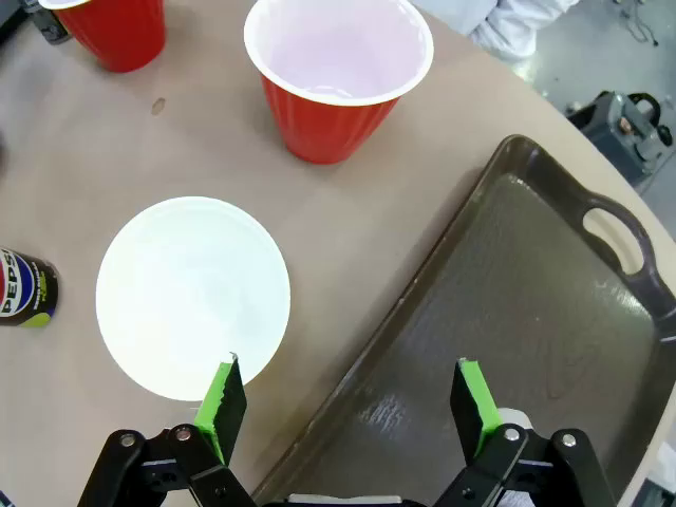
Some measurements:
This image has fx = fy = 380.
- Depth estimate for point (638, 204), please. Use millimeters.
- 301mm.
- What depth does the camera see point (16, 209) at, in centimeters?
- 23cm.
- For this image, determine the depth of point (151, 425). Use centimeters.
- 22cm.
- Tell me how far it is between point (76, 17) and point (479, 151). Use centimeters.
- 31cm.
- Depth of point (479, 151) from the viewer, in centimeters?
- 28cm.
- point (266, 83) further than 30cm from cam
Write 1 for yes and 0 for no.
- 0
